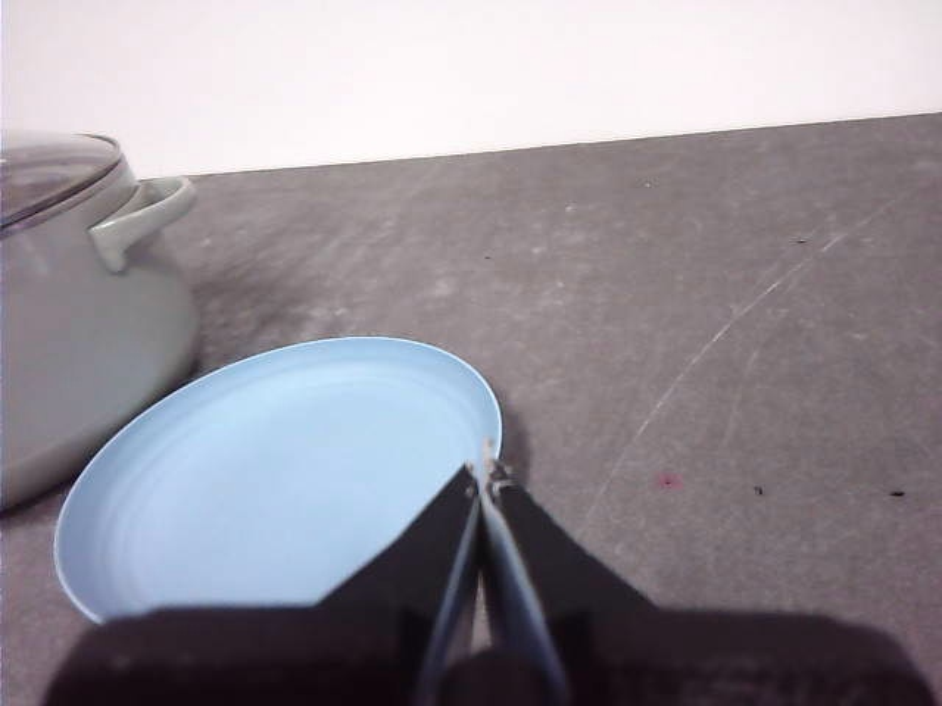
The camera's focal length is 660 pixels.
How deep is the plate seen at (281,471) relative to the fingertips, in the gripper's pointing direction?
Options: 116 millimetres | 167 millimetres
167 millimetres
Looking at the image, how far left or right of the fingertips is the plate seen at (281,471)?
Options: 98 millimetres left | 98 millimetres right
98 millimetres left
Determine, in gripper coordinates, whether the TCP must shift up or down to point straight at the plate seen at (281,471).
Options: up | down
down
